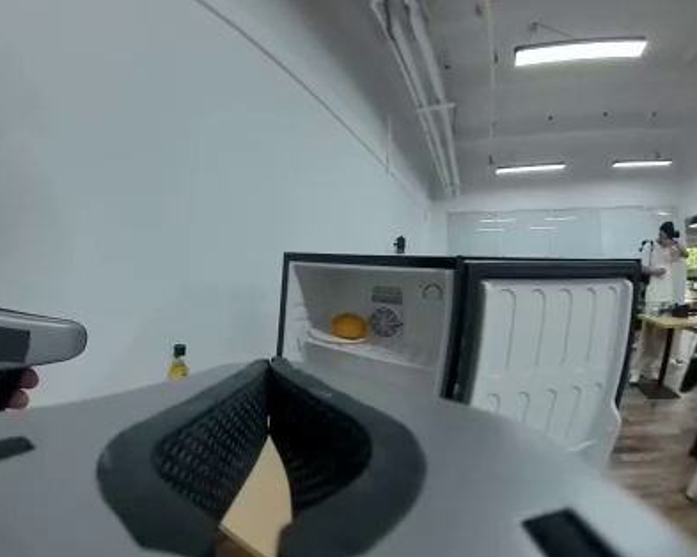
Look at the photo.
Question: Judge whether the spot at (213, 343) lies more than 70 inches away from the camera.
(1) Yes
(2) No
Answer: (2) No

Question: Compute the depth of the spot at (286, 25) in camera coordinates.
(1) 19.2 inches
(2) 5.3 inches
(3) 10.1 inches
(4) 36.4 inches
Answer: (4) 36.4 inches

Question: Compute the norm of the vector from the spot at (213, 343) to the spot at (415, 178).
(1) 137.8 inches
(2) 78.9 inches
Answer: (1) 137.8 inches

